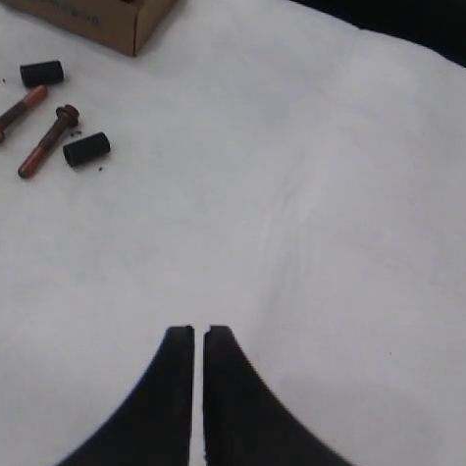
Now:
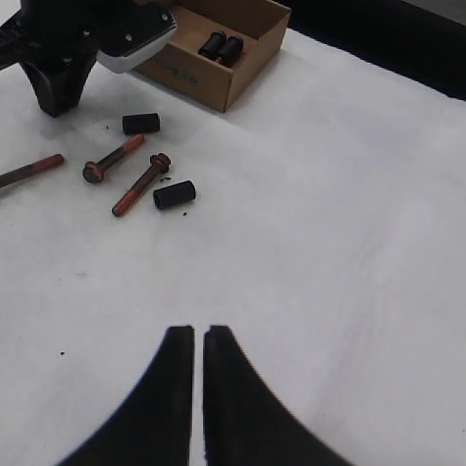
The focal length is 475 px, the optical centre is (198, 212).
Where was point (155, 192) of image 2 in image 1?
[65, 148]
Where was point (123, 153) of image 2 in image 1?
[24, 108]
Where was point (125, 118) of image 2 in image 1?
[22, 68]
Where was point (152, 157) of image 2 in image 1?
[58, 109]
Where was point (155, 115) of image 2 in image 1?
[57, 63]
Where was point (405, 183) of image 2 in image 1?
[322, 119]
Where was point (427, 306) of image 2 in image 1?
[348, 238]
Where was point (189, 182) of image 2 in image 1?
[102, 135]
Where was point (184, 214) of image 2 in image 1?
[100, 169]
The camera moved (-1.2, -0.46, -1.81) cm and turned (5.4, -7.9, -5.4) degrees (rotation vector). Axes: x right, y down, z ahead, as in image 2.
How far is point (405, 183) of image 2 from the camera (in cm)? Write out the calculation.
In image 1: (322, 119)
Lens distortion: small
Corrected for the turn = (322, 119) rotated by (-5.4, 7.9, 5.4) degrees = (399, 177)
Shift in x = 399 - 405 = -6 px, too small to triangulate
Estimated depth ≈ 47.5 cm
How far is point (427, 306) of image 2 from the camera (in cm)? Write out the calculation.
In image 1: (348, 238)
Lens distortion: small
Corrected for the turn = (348, 238) rotated by (-5.4, 7.9, 5.4) degrees = (420, 304)
Shift in x = 420 - 427 = -7 px, too small to triangulate
Estimated depth ≈ 39.2 cm
